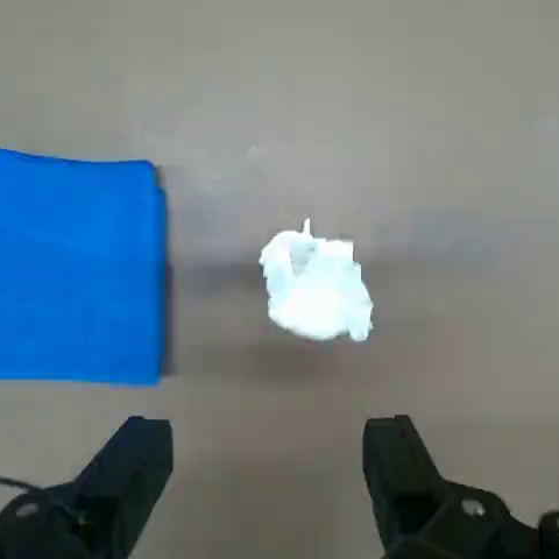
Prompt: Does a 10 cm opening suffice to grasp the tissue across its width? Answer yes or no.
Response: Yes

